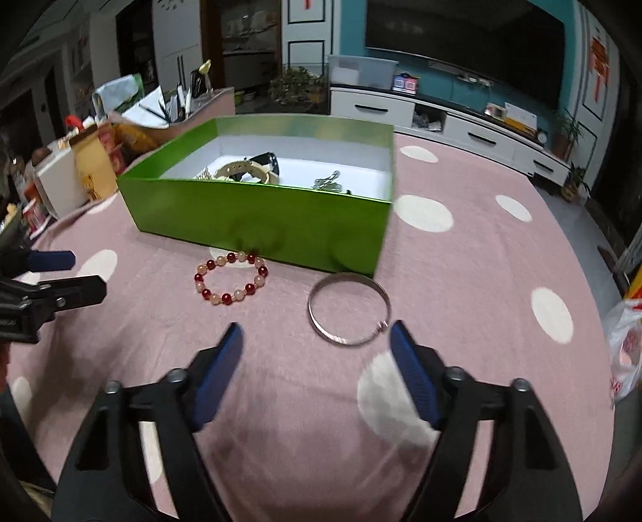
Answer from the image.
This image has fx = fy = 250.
The real-world distance between the surface at <215, 247> and the surface at <118, 284> is approximately 11.2 cm.
Measured in 3D, the distance from the surface at <333, 362> to the surface at <265, 427> is 6.0 cm.
The actual distance between the surface at <207, 162> and the surface at <216, 265> is close to 22.3 cm.
Between the surface at <207, 162> and the surface at <265, 427>, the more distant from the lens is the surface at <207, 162>.
Looking through the camera, the surface at <120, 285> is about 18.5 cm away.
In this image, the depth of the surface at <333, 362> is roughly 14.9 cm.
The image puts the surface at <215, 247> at a depth of 22.0 cm.
